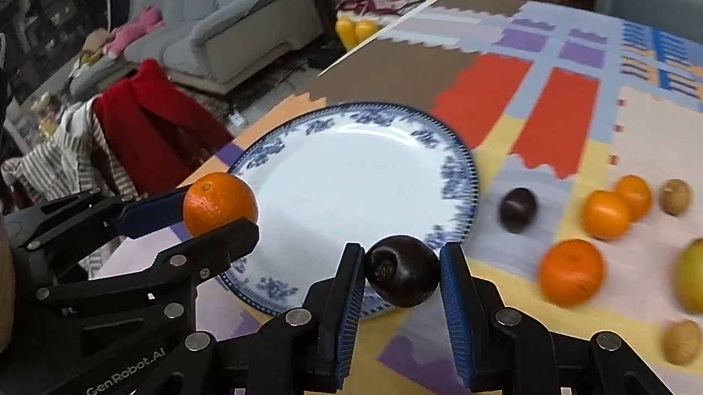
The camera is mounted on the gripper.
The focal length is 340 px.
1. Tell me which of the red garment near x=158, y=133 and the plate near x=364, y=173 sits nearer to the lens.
plate
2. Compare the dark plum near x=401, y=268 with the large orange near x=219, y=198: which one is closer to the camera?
dark plum
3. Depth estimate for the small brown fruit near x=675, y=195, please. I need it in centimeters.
19.9
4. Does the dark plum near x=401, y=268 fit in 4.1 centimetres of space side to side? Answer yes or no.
Yes.
